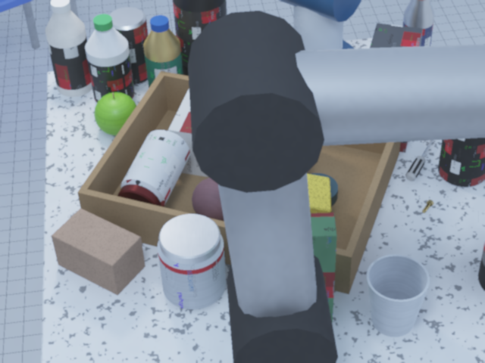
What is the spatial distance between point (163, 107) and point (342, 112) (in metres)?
0.804

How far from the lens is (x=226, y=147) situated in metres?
0.799

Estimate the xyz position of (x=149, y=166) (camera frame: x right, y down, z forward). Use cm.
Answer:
(-13.2, -2.1, 137.6)

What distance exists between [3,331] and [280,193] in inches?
66.99

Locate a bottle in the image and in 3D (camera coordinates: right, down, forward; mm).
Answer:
[161,49], at (-130, -212, 1552)

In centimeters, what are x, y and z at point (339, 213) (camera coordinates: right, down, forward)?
(14.2, 4.7, 142.2)

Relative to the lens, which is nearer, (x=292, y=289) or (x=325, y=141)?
(x=325, y=141)

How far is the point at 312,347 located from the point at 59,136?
0.731 m

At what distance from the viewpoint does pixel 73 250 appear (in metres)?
1.317

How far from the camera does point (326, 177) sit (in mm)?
1409

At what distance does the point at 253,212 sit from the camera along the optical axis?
882mm

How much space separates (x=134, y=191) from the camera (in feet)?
4.441

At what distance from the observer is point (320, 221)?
117.4 cm

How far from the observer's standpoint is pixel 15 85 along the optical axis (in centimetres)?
314.2

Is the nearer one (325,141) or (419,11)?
(325,141)

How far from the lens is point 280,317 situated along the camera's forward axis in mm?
983

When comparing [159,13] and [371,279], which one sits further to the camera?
[159,13]

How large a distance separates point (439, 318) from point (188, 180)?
1.449 ft
